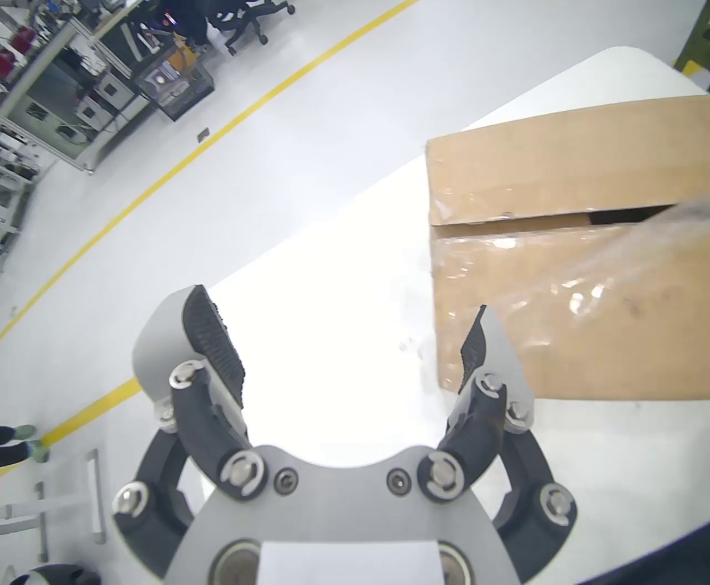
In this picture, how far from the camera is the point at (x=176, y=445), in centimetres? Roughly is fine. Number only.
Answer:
8
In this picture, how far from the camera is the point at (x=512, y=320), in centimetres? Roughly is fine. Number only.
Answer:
19
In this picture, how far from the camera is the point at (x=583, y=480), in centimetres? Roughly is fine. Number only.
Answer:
27
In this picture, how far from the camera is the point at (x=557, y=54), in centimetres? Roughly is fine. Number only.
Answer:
111
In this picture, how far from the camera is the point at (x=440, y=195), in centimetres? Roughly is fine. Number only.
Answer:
23
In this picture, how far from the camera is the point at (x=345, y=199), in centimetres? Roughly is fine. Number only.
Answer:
128
